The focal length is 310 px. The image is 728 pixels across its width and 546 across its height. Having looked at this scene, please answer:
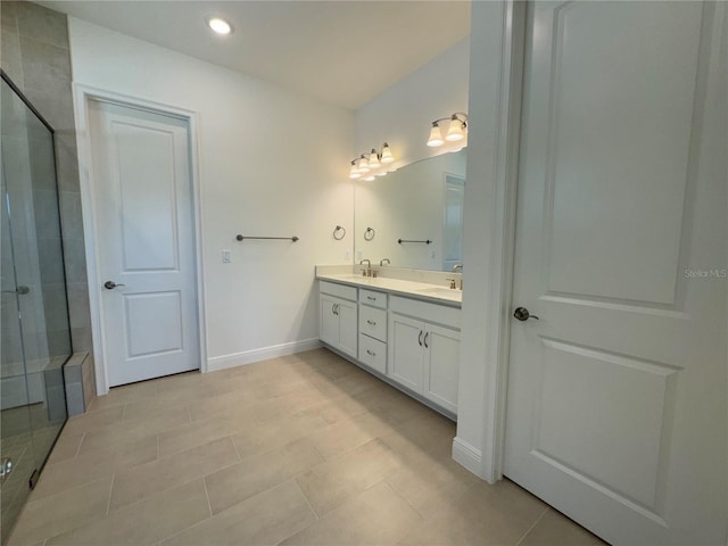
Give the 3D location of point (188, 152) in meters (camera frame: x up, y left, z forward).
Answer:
(1.03, 1.51, 2.62)

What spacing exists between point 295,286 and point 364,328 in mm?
1002

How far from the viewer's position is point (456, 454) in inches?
65.2

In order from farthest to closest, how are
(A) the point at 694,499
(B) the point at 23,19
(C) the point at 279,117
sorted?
(C) the point at 279,117 > (B) the point at 23,19 > (A) the point at 694,499

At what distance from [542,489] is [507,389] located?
0.45m

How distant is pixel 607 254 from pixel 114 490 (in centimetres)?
240

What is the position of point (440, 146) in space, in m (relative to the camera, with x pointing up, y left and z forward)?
(1.06, -0.64, 2.55)

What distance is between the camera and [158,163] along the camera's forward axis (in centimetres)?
253

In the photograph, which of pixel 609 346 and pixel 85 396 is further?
pixel 85 396

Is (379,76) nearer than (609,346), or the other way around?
(609,346)

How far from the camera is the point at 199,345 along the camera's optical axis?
110 inches

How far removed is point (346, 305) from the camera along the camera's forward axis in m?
2.88

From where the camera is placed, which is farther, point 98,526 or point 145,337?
point 145,337

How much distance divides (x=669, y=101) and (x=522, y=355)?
3.53 ft

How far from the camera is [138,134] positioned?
7.99ft

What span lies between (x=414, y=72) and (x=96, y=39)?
7.91 feet

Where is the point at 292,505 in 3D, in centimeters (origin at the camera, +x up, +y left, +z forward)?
(-105, 32, 138)

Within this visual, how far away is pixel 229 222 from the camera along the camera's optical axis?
2799 mm

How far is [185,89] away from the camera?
2.53 m

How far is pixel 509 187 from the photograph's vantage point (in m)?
1.38

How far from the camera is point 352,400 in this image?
2316 mm

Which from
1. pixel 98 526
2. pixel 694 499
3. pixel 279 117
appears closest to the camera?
pixel 694 499

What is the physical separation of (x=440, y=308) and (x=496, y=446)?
30.6 inches
